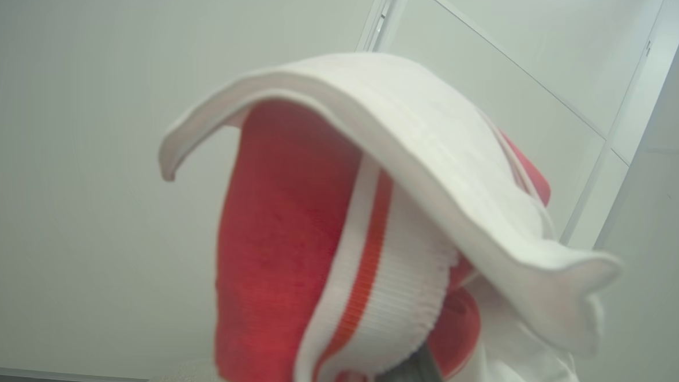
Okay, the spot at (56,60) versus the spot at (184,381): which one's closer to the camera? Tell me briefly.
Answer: The spot at (184,381).
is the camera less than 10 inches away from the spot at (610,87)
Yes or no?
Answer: No
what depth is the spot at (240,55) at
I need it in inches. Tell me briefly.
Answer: 24.7 inches.
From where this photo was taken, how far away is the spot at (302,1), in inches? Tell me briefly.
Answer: I'd say 22.6 inches.
